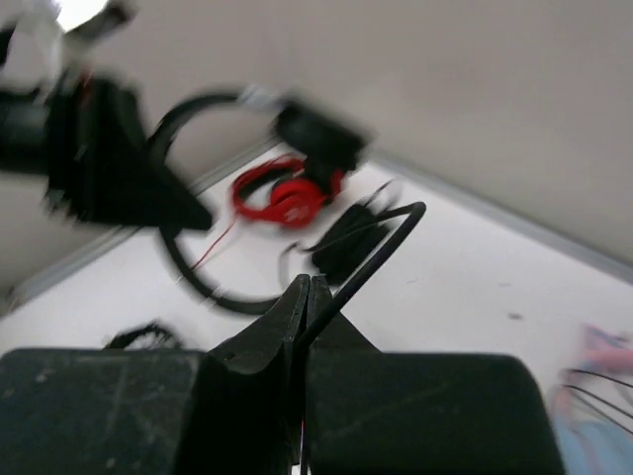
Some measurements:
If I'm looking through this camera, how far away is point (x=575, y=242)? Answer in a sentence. I'd estimate 59.0 cm.
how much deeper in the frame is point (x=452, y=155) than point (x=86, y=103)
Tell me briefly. About 44.8 cm further away.
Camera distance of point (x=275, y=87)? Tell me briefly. Approximately 88.4 cm.
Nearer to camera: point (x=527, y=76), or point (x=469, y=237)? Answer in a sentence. Point (x=527, y=76) is closer.
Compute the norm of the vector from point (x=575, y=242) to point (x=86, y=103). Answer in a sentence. I'd say 64.4 cm.
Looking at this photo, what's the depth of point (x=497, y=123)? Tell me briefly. Estimated at 58.5 cm.
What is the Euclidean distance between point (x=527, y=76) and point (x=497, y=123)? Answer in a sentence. My estimate is 8.2 cm.
